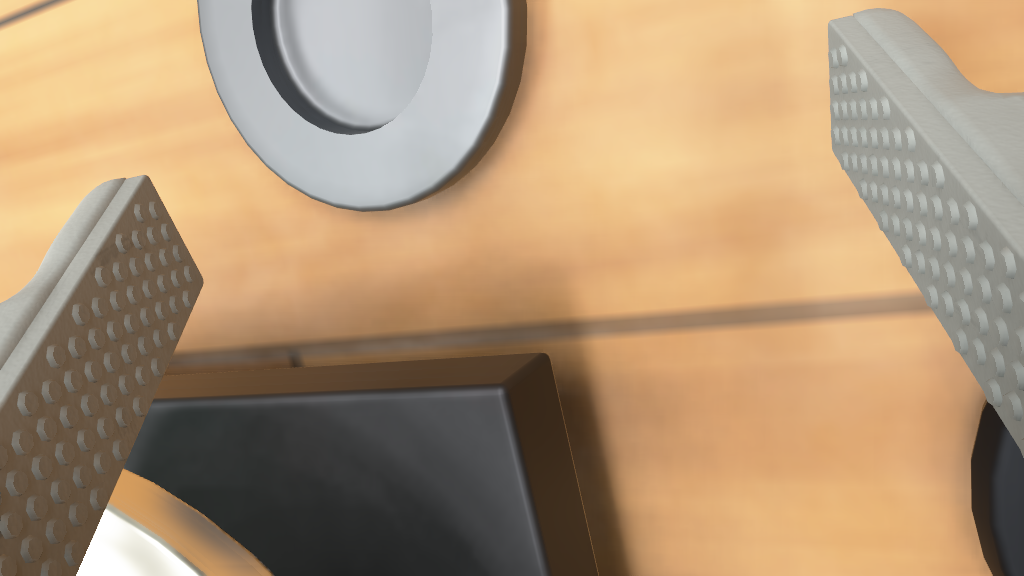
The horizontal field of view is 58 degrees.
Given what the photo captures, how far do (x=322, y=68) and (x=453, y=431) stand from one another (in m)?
0.097

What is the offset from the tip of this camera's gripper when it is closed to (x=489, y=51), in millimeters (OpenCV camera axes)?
(-1, -30, 51)

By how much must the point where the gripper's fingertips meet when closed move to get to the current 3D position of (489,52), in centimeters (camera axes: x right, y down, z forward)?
(-0.1, -3.0, 5.1)

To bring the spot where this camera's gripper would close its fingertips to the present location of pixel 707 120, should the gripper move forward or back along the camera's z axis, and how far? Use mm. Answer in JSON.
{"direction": "forward", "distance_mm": 41}

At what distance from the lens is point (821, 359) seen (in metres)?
0.188

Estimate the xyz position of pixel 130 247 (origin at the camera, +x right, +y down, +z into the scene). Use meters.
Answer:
(-0.056, -0.006, 0.134)

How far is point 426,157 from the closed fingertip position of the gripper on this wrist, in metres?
0.068

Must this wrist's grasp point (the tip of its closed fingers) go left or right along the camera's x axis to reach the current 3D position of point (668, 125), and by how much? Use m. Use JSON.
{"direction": "right", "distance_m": 0.036}

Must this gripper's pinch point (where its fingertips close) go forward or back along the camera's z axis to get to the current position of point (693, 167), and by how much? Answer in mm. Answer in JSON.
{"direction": "forward", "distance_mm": 45}

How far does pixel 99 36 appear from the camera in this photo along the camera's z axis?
0.857 feet

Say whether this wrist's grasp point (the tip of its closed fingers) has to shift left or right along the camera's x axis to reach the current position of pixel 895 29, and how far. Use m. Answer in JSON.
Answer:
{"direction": "right", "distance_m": 0.055}

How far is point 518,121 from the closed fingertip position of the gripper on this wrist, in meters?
0.064

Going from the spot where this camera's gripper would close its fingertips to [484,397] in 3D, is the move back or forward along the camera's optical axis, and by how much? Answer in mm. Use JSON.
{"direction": "forward", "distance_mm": 42}

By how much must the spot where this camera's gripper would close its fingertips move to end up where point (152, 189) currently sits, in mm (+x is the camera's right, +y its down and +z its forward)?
(-53, 4, 1)

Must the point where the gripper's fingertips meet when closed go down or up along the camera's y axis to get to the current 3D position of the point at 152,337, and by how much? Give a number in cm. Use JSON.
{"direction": "down", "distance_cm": 2.7}

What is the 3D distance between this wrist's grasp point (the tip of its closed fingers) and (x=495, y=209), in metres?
0.070

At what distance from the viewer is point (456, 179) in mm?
215

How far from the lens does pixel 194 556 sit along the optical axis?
0.161m

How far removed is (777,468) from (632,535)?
0.137 ft

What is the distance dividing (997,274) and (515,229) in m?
0.133
